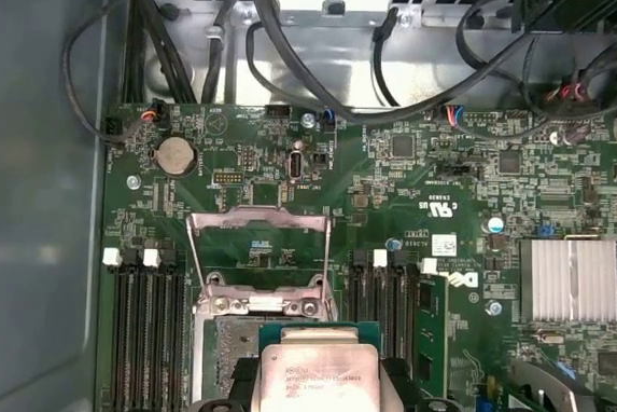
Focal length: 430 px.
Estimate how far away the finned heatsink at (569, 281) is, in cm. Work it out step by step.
True span ≈ 4.1 cm
Opposite edges: (569, 239), (569, 321)
Span in the image = 321 − 239 = 82 px
Distance = focal length × true span / span in the image = 430 × 4.1 / 82 = 21.5 cm
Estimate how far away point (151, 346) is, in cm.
22.5
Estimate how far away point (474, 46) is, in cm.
25.0
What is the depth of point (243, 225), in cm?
23.0
